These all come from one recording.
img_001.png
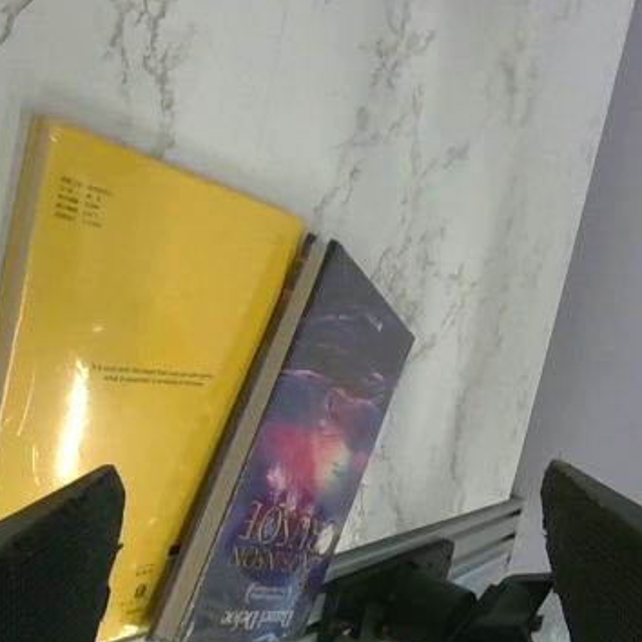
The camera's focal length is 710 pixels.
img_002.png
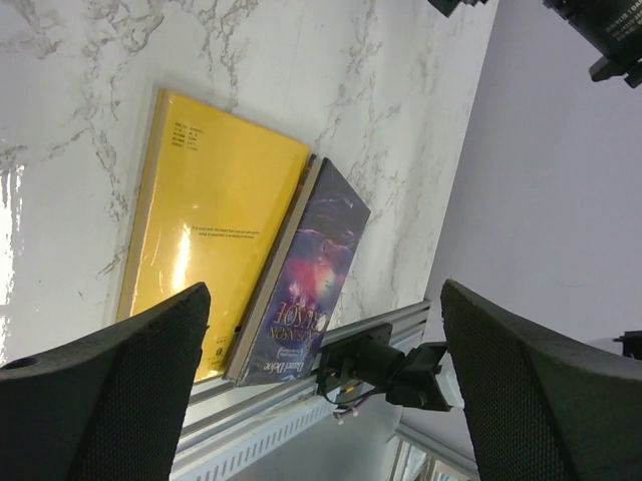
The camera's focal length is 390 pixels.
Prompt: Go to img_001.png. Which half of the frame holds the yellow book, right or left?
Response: Left.

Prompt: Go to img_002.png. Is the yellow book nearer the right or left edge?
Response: Left.

